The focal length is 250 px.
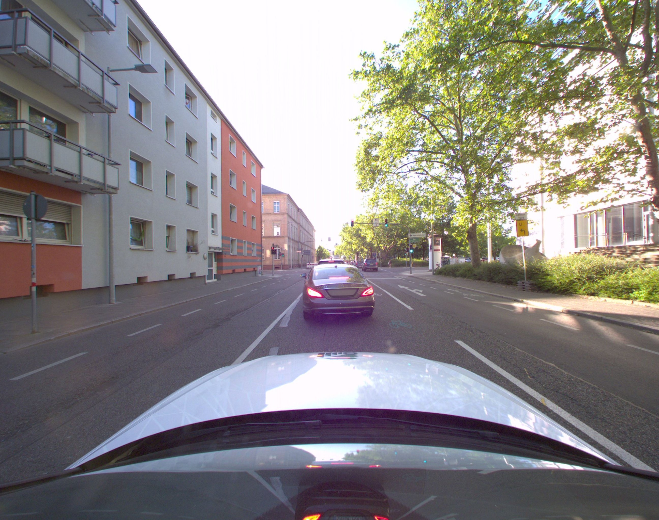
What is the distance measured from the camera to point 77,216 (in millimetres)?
8255

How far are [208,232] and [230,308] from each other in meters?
9.88

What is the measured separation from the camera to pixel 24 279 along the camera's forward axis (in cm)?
671

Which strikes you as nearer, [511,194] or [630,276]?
[630,276]

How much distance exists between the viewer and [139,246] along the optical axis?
1113cm

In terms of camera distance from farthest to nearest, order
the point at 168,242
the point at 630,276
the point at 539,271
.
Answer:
the point at 168,242 > the point at 539,271 > the point at 630,276

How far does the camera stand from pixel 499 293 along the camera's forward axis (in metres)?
10.8

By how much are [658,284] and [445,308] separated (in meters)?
5.61

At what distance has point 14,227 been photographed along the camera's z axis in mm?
6884

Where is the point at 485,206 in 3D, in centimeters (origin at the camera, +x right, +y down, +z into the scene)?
(1052, -359, 1709)

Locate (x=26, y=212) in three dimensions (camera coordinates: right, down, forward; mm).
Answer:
(-8751, -1283, 7020)

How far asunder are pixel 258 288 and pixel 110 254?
22.7 ft

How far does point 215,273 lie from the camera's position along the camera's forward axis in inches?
714

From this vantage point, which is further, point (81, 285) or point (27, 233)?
point (81, 285)

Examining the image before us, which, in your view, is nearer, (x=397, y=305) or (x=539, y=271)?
(x=397, y=305)

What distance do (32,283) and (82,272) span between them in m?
1.35

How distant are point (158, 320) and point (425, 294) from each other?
381 inches

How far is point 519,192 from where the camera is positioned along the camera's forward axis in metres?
14.5

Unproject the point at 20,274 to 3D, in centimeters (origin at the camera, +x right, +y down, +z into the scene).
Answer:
(-843, 44, 662)

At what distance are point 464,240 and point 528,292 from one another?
10625mm

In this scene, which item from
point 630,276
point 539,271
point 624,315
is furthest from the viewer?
point 539,271

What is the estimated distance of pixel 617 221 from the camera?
22240mm

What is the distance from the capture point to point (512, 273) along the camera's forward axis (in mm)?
12378
